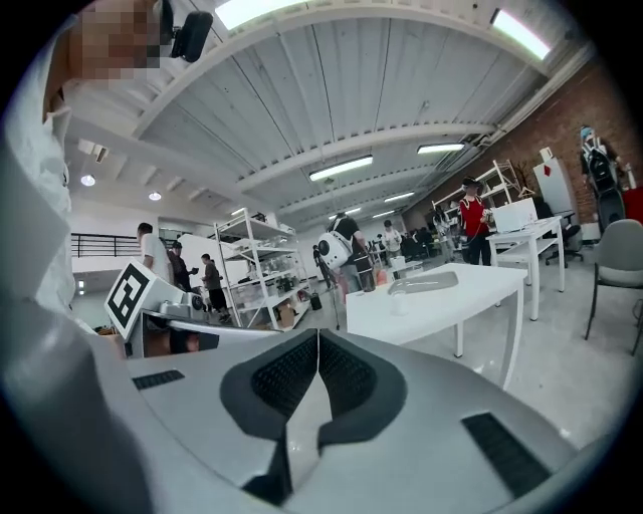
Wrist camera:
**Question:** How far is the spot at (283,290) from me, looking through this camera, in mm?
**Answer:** about 2763 mm

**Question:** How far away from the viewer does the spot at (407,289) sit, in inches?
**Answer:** about 28.9 in

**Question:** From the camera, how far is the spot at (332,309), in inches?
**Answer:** about 124.5 in

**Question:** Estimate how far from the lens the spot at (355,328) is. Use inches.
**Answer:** about 20.6 in

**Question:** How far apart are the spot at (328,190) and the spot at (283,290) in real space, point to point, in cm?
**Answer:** about 307.2 cm

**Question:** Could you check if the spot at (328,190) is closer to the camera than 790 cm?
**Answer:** yep

